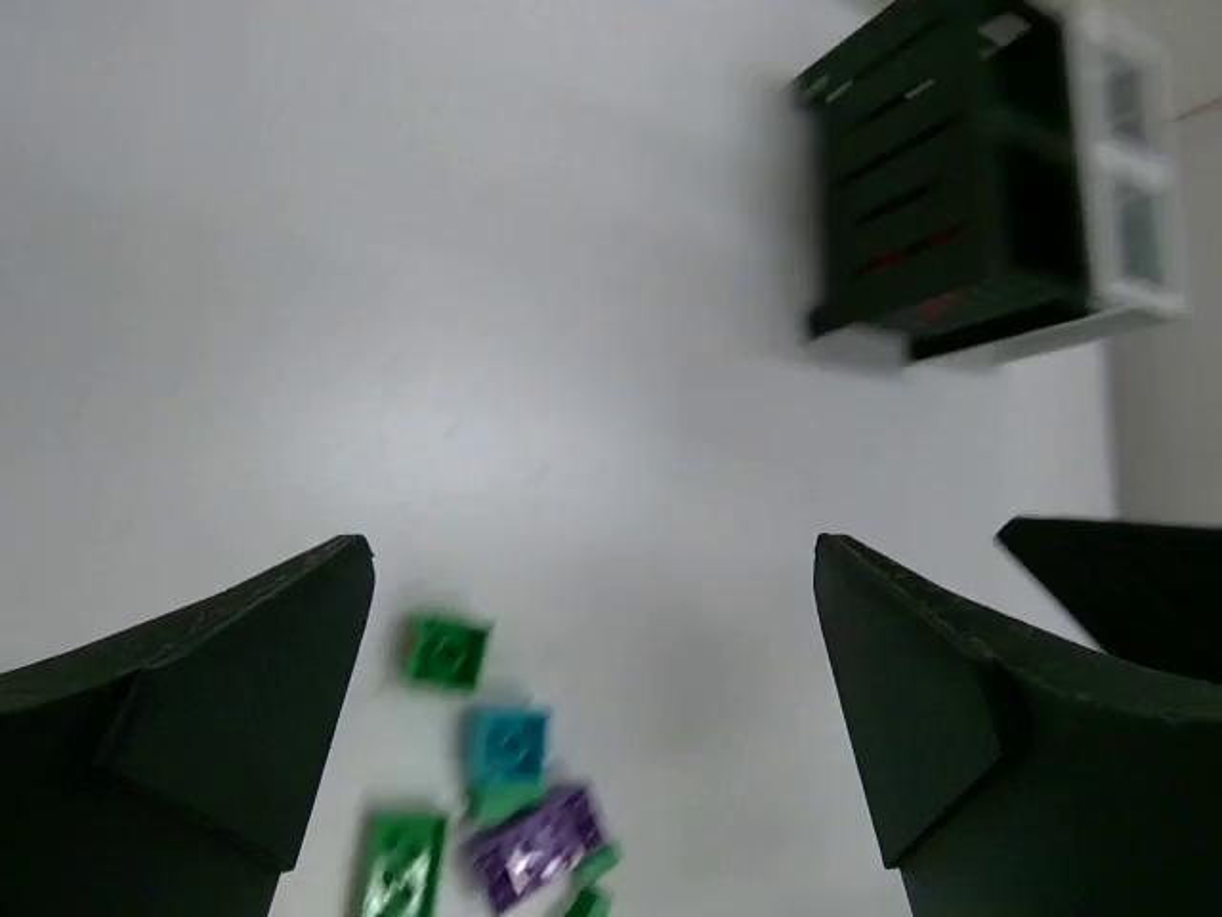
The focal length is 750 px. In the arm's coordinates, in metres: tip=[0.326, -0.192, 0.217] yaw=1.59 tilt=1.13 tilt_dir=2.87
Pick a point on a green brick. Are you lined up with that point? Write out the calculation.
Green brick: at (447, 648)
Where the gripper would land if it went straight down: (356, 573)
Error right in the image ≈ 0.037 m
Error up in the image ≈ -0.033 m
Image right, in the arm's axes = (cos(yaw), sin(yaw)) = (cos(1.59), sin(1.59)) = (-0.019, 1.000)
Image up, in the arm's axes = (-sin(yaw), cos(yaw)) = (-1.000, -0.019)
Move = error right × image right + error up × image up = 0.037 × (-0.019, 1.000) + (-0.033) × (-1.000, -0.019) = (0.032, 0.038) m
Target = tip + move = (0.326, -0.192) + (0.032, 0.038) = (0.358, -0.154) m
Distance to move = √(0.032² + 0.038²) = 0.050 m
Lined up (within 0.02 m)? 0.050 ≥ 0.02, so no
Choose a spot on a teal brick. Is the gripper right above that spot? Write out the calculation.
Teal brick: at (508, 744)
Where the gripper would land if it went straight down: (356, 573)
Error right in the image ≈ 0.068 m
Error up in the image ≈ -0.076 m
Image right, in the arm's axes = (cos(yaw), sin(yaw)) = (cos(1.59), sin(1.59)) = (-0.019, 1.000)
Image up, in the arm's axes = (-sin(yaw), cos(yaw)) = (-1.000, -0.019)
Move = error right × image right + error up × image up = 0.068 × (-0.019, 1.000) + (-0.076) × (-1.000, -0.019) = (0.075, 0.069) m
Target = tip + move = (0.326, -0.192) + (0.075, 0.069) = (0.401, -0.123) m
Distance to move = √(0.075² + 0.069²) = 0.102 m
Lined up (within 0.02 m)? 0.102 ≥ 0.02, so no
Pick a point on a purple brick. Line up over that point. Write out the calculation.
Purple brick: at (543, 847)
Where the gripper would land if it went straight down: (356, 573)
Error right in the image ≈ 0.085 m
Error up in the image ≈ -0.123 m
Image right, in the arm's axes = (cos(yaw), sin(yaw)) = (cos(1.59), sin(1.59)) = (-0.019, 1.000)
Image up, in the arm's axes = (-sin(yaw), cos(yaw)) = (-1.000, -0.019)
Move = error right × image right + error up × image up = 0.085 × (-0.019, 1.000) + (-0.123) × (-1.000, -0.019) = (0.121, 0.087) m
Target = tip + move = (0.326, -0.192) + (0.121, 0.087) = (0.447, -0.105) m
Distance to move = √(0.121² + 0.087²) = 0.149 m
Lined up already (within 0.02 m)? 0.149 ≥ 0.02, so no
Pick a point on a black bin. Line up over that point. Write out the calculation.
Black bin: at (938, 191)
Where the gripper would land if it went straight down: (356, 573)
Error right in the image ≈ 0.278 m
Error up in the image ≈ 0.208 m
Image right, in the arm's axes = (cos(yaw), sin(yaw)) = (cos(1.59), sin(1.59)) = (-0.019, 1.000)
Image up, in the arm's axes = (-sin(yaw), cos(yaw)) = (-1.000, -0.019)
Move = error right × image right + error up × image up = 0.278 × (-0.019, 1.000) + 0.208 × (-1.000, -0.019) = (-0.213, 0.274) m
Target = tip + move = (0.326, -0.192) + (-0.213, 0.274) = (0.113, 0.082) m
Distance to move = √((-0.213)² + 0.274²) = 0.347 m
Lined up already (within 0.02 m)? 0.347 ≥ 0.02, so no
